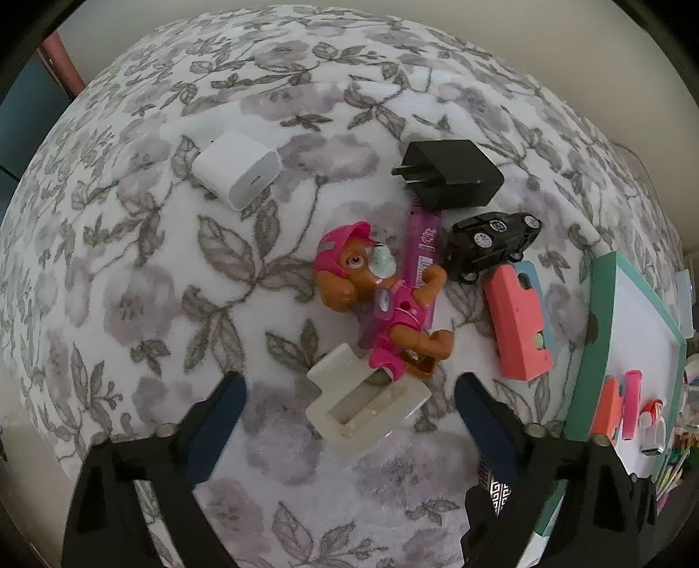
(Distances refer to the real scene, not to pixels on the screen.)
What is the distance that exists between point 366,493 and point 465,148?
0.694ft

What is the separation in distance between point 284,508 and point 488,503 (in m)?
0.112

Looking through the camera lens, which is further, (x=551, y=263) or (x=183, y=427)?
(x=551, y=263)

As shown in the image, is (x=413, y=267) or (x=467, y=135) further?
(x=467, y=135)

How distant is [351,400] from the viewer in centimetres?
11.6

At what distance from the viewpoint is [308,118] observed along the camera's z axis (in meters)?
0.165

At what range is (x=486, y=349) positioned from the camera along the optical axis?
14.3cm

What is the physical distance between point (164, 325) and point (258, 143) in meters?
0.123

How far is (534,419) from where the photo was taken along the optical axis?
137mm

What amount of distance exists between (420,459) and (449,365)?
5.8 centimetres

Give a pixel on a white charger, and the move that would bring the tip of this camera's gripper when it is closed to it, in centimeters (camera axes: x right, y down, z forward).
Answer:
(238, 168), offset (-6.1, -10.8, -0.2)

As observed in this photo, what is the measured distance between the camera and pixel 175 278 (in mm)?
140

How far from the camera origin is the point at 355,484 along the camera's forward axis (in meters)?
0.126

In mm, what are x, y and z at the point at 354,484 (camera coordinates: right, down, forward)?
(4, 104, 126)

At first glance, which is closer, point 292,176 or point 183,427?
point 183,427

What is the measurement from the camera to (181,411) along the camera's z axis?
5.00 inches

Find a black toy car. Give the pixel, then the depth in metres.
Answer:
[494, 245], 0.122 metres

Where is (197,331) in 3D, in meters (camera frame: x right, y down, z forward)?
(-0.086, 0.018, 0.136)

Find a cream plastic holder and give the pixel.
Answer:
(367,406)

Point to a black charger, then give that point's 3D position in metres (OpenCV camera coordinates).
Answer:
[455, 175], at (0.055, -0.065, 0.121)

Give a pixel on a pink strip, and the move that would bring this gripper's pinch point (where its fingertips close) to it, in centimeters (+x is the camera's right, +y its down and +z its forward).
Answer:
(422, 245), offset (4.1, -6.5, 1.1)

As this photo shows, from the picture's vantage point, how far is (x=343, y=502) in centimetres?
12.4

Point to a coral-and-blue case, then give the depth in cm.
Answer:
[518, 323], 12.6 cm
